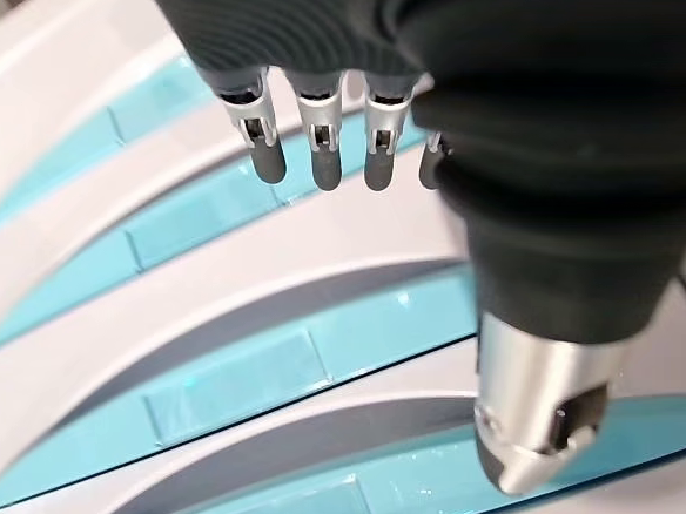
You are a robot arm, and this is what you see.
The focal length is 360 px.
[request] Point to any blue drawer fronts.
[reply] 233,379
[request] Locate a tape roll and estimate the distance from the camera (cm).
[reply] I don't see the tape roll anywhere in the frame.
